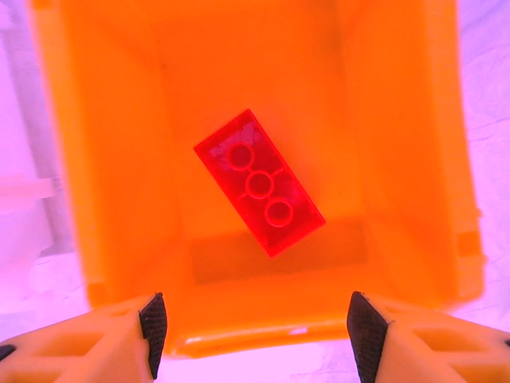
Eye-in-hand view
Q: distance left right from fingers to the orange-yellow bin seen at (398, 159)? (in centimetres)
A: 5.3 cm right, approximately.
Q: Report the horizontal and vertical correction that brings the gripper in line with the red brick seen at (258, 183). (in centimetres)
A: Adjust 0.1 cm right and 1.6 cm up.
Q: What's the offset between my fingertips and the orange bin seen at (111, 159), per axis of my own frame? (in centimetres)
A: To get to the orange bin seen at (111, 159): 4.8 cm left, 3.7 cm up and 2.9 cm forward.
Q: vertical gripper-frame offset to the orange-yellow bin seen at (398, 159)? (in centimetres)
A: Should be 3.2 cm up.
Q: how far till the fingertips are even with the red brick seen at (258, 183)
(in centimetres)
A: The red brick seen at (258, 183): 5.6 cm.
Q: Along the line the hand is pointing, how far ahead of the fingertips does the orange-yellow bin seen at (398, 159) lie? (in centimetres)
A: About 4.1 cm along the axis.
